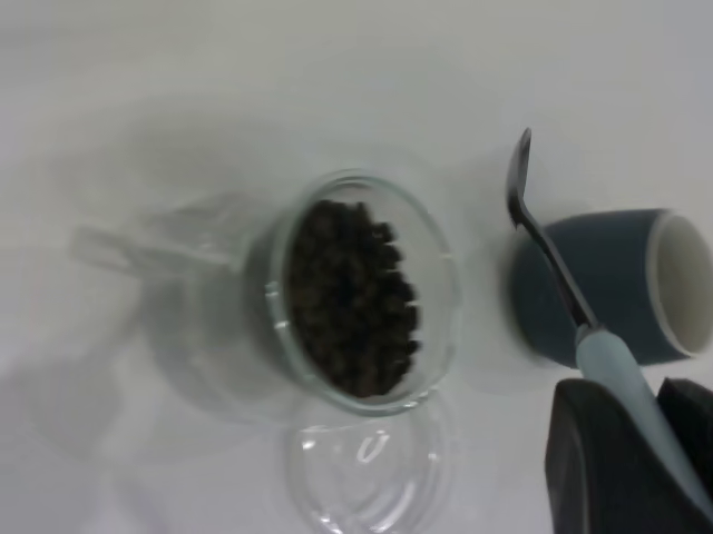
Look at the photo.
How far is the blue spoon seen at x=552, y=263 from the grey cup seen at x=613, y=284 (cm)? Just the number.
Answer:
4.0
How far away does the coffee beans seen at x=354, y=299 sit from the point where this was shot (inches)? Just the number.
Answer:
10.1
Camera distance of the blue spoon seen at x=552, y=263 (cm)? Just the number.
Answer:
39.5
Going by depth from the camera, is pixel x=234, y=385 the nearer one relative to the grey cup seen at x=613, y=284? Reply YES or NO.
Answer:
YES
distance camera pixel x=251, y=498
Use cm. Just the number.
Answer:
29.4
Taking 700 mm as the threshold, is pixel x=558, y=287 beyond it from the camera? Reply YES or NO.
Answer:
NO
